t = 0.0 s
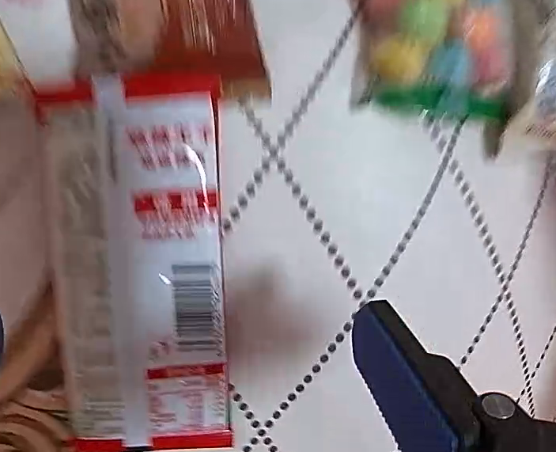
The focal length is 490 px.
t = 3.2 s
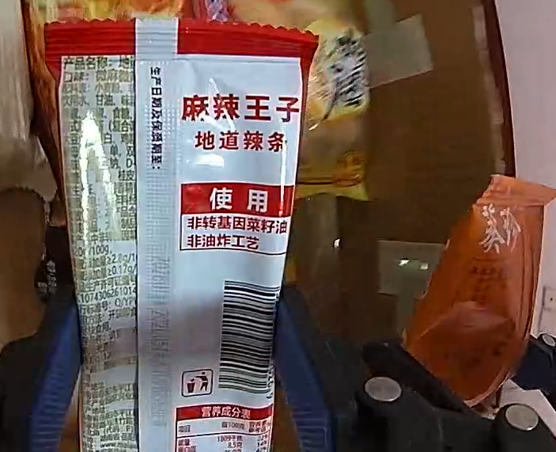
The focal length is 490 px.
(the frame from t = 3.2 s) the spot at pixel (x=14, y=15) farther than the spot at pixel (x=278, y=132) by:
4.7 cm
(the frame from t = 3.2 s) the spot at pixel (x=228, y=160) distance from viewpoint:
10.0 cm
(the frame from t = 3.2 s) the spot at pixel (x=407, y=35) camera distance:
23.1 cm
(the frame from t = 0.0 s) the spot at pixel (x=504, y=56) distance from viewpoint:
15.9 cm
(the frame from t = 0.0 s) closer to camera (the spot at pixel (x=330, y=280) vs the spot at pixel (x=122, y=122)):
the spot at pixel (x=122, y=122)
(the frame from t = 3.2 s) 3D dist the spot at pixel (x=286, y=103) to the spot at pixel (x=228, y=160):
1.7 cm
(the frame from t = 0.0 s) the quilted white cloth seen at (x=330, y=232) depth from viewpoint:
16.5 cm
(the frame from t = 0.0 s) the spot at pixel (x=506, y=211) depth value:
18.9 cm
